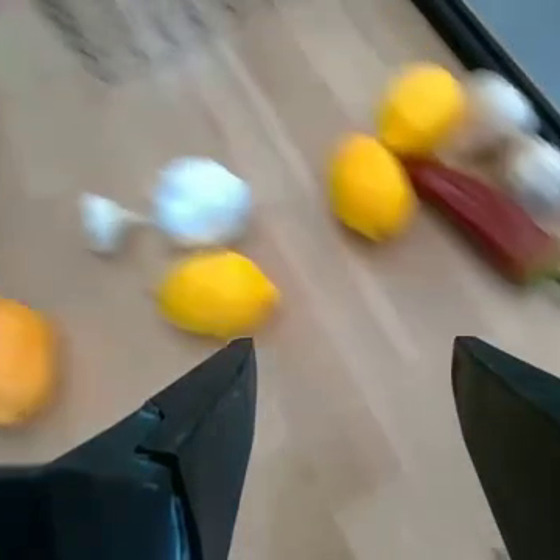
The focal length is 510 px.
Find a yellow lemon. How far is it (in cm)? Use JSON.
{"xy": [220, 296], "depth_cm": 29.1}
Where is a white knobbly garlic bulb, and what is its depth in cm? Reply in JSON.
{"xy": [203, 195], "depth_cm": 30.7}
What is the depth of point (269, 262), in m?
0.342
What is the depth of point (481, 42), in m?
0.379
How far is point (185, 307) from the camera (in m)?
0.295
